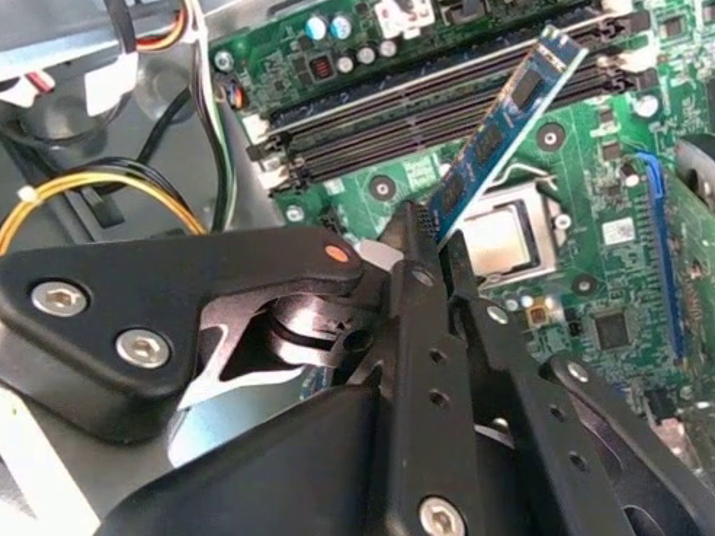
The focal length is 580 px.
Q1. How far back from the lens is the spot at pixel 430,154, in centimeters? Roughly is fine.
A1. The camera sees the spot at pixel 430,154 at a depth of 25 centimeters.

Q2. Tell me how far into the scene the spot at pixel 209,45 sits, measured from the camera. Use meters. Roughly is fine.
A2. From the viewpoint of this photo, the spot at pixel 209,45 is 0.25 meters away.

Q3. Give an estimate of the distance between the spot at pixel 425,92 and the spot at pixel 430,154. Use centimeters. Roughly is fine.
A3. Between the spot at pixel 425,92 and the spot at pixel 430,154, the distance is 3 centimeters.

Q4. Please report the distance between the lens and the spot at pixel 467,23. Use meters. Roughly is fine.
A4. Looking through the camera, the spot at pixel 467,23 is about 0.22 meters away.

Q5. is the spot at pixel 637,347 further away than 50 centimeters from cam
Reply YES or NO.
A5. NO

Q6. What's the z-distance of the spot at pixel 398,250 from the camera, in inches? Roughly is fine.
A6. Along the camera's viewing axis, the spot at pixel 398,250 is 6 inches out.

